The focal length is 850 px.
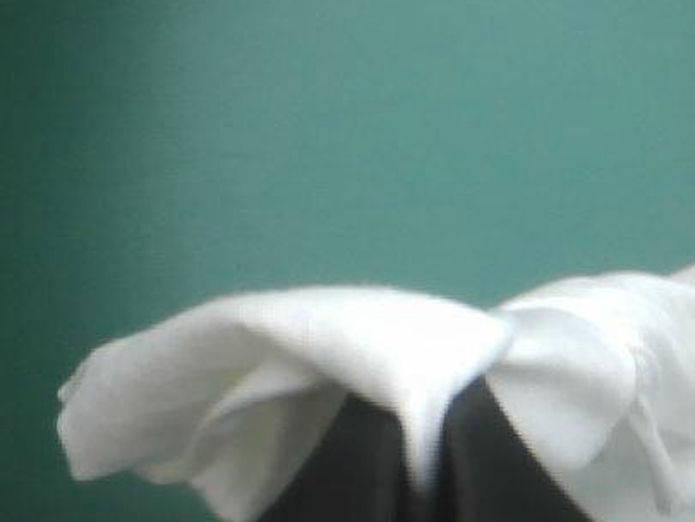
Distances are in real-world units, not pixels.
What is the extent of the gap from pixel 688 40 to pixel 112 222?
41.2cm

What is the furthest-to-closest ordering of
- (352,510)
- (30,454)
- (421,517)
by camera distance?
1. (30,454)
2. (421,517)
3. (352,510)

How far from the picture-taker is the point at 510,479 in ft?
0.279

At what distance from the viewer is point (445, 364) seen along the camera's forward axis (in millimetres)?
105

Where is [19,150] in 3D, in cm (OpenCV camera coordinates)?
(-18.2, -6.3, 49.0)

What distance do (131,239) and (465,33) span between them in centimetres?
25.8

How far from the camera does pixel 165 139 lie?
504 mm

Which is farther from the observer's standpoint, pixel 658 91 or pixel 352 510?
pixel 658 91

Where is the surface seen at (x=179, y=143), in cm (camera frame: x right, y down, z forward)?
(-9.8, -6.9, 50.4)

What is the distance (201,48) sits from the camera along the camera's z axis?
20.89 inches

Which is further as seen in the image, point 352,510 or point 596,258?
point 596,258

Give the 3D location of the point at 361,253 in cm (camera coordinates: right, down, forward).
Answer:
(0.8, -0.5, 49.1)

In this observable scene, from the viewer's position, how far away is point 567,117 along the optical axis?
547mm

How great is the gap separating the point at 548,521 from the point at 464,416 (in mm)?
21

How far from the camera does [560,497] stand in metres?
0.082

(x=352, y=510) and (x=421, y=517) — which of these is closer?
(x=352, y=510)

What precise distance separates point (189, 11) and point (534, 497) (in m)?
0.507

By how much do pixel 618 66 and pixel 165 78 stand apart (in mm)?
303

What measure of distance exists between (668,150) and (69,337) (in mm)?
382

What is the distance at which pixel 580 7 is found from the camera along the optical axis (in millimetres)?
585

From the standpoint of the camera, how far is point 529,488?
0.084 meters

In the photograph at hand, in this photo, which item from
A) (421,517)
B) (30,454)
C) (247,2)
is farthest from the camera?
(247,2)

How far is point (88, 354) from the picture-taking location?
1.482ft
